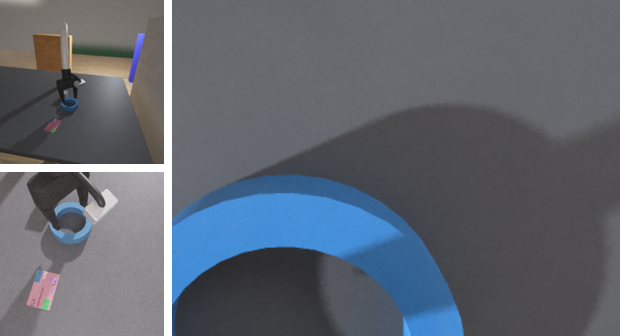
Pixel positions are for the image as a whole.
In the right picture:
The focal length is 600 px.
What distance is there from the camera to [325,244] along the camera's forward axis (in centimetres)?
16.5

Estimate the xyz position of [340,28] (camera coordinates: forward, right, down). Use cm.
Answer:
(17.8, -1.6, -4.0)

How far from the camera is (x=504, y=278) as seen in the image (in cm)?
19.9

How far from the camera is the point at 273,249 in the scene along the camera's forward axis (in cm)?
18.8

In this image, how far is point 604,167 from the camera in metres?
0.196

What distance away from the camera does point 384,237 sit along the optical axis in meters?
0.166

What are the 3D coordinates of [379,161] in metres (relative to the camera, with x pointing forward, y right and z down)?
(0.187, -0.005, -0.002)

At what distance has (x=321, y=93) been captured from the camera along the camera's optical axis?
0.592 ft

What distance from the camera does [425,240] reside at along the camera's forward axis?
19.4 cm

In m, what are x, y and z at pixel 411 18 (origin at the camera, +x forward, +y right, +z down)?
(0.180, 0.004, -0.043)

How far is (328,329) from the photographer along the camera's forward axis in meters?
0.196

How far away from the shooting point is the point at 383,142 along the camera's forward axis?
0.609 feet
